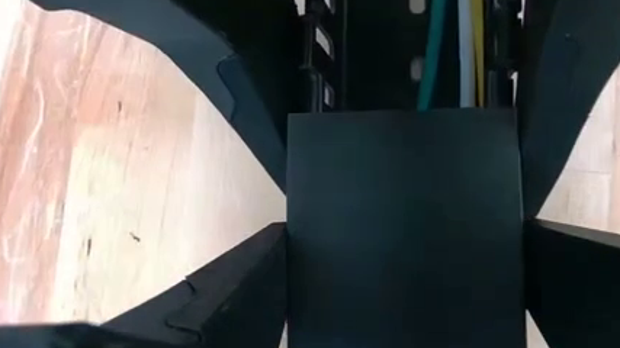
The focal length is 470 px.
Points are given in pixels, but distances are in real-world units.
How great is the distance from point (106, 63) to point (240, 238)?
0.079 m

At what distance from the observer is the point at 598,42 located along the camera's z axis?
0.241 feet

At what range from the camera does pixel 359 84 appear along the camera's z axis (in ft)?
0.445

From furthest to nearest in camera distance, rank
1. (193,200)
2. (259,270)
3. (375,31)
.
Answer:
(193,200)
(375,31)
(259,270)

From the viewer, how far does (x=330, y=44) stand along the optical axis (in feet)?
0.415

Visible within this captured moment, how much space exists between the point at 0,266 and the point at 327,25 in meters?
0.142

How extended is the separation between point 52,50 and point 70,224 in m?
0.063

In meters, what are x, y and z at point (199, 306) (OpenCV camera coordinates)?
(-0.014, 0.018, 0.065)

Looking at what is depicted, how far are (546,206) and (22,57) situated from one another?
0.188 m

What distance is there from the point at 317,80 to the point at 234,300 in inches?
2.64

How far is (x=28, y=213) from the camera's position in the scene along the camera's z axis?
175mm

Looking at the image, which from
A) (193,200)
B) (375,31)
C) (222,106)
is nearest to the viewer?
(222,106)

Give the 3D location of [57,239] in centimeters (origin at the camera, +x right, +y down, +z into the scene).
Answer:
(-8.6, 2.3, 17.2)

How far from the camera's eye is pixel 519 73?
0.325 feet

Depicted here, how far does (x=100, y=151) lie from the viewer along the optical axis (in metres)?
0.170

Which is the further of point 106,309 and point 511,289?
point 106,309

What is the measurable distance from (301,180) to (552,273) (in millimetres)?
53

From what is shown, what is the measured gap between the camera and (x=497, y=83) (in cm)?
10.2

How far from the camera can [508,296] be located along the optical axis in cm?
9.1

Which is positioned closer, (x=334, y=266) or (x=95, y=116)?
(x=334, y=266)

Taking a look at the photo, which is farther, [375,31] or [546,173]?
[375,31]

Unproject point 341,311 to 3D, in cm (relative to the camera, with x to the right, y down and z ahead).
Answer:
(0.7, 2.8, 9.9)

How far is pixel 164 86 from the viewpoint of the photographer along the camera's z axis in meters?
0.167
